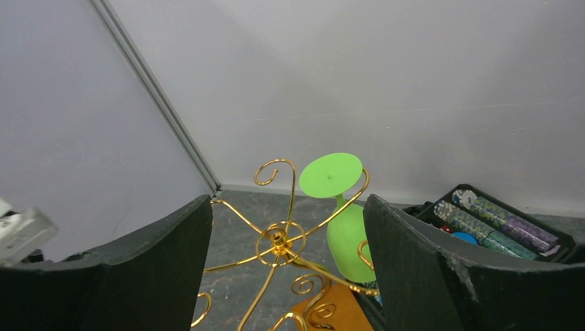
<question>camera to point 514,121 distance pls</question>
<answer>20.7 inches</answer>
<question>Estimate the camera's range to point 155,109.</question>
<answer>33.2 inches</answer>
<question>how far is it point 392,195 to point 155,109</question>
<answer>27.0 inches</answer>
<question>How far is point 250,243 from point 514,121?</question>
<answer>24.6 inches</answer>
<question>So which is further, point 244,85 or point 277,251?</question>
<answer>point 244,85</answer>
